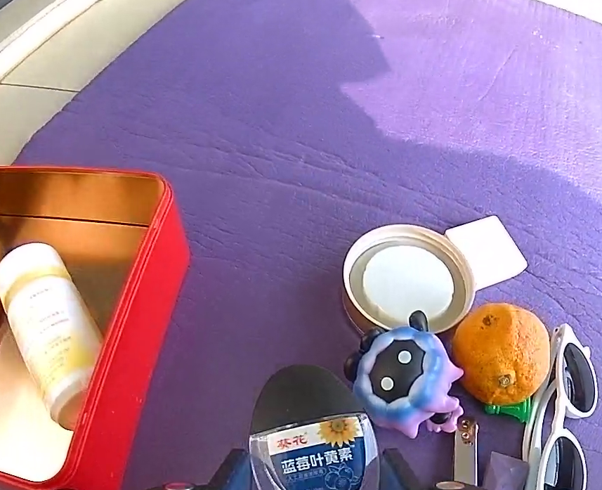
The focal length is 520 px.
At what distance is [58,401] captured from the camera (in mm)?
220

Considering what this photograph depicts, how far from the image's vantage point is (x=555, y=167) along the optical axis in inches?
15.23

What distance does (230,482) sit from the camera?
0.360 feet

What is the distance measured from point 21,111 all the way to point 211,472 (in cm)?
42.4

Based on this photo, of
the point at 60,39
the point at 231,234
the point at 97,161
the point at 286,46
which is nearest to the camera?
the point at 231,234

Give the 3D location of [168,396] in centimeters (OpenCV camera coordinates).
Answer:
(-7.3, 8.1, 27.3)

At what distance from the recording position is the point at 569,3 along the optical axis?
0.65m

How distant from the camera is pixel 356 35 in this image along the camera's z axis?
1.643 ft

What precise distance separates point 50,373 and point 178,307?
9.7cm

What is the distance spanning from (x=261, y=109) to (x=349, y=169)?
0.10 meters

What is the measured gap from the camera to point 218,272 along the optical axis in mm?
323

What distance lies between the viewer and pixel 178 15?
1.767 feet

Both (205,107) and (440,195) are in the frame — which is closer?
(440,195)

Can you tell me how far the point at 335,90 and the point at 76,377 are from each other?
0.32 meters

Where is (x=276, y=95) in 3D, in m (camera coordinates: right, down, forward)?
(-0.021, -0.128, 0.435)

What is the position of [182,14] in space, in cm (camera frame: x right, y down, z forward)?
(-13.1, -26.2, 54.1)

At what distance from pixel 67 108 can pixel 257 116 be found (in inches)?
7.05

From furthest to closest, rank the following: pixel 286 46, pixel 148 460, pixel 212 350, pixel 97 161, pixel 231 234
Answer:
pixel 286 46, pixel 97 161, pixel 231 234, pixel 212 350, pixel 148 460

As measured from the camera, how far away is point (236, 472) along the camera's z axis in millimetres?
117

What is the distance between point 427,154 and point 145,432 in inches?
10.93

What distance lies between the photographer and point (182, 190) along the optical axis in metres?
0.37

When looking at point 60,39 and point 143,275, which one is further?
point 60,39

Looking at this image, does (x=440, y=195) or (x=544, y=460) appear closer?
(x=544, y=460)
